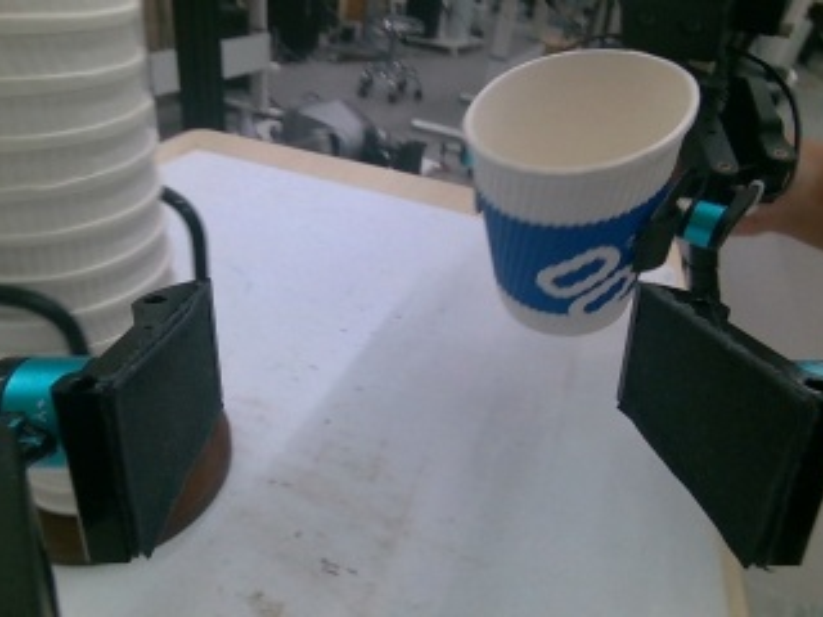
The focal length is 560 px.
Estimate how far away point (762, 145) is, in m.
0.210
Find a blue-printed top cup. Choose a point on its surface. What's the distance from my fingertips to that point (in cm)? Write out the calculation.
Where the fingertips would meet: pixel (418, 344), depth ≈ 11.4 cm
Blue-printed top cup: pixel (579, 119), depth ≈ 21.2 cm
Forward = object depth - fingertip depth = 21.2 - 11.4 = 9.8 cm
Right of the fingertips ≈ 7.0 cm
Down from the fingertips ≈ -7.9 cm
Straight-line distance = sqrt(forward^2 + right^2 + down^2) = sqrt(9.8^2 + 7.0^2 + (-7.9)^2) = 14.4 cm
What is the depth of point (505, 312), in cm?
40.6
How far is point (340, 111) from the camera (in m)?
2.056
